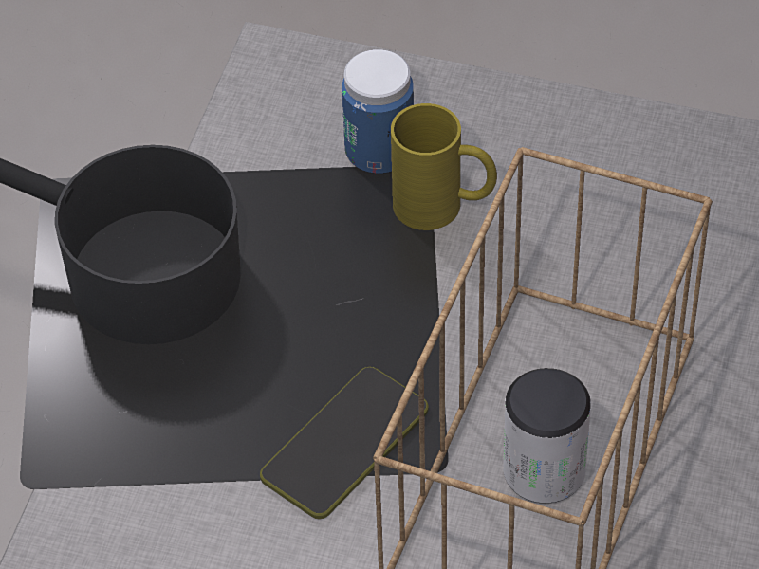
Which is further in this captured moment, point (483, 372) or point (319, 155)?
point (319, 155)

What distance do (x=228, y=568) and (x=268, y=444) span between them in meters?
0.14

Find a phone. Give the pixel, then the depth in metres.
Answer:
(340, 444), 2.165 metres

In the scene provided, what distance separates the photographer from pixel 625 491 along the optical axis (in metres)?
2.10

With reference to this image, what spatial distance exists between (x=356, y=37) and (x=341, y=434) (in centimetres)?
167.3

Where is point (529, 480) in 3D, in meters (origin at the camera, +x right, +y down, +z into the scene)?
(0.132, 0.172, 2.104)

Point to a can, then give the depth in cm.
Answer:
[546, 434], 204.7 cm

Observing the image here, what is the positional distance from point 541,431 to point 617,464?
0.301ft

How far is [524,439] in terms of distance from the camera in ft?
6.76

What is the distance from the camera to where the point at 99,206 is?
2.31 m

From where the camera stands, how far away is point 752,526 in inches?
83.10

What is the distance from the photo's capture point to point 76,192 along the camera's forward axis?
2270 mm

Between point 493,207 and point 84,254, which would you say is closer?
point 493,207

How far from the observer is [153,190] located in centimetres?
232.6

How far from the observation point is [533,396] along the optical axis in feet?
6.79

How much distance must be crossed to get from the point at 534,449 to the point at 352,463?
182mm

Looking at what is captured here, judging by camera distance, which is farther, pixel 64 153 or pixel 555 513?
pixel 64 153

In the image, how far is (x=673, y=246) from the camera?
2313 mm

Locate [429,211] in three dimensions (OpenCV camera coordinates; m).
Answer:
(0.048, -0.071, 2.309)
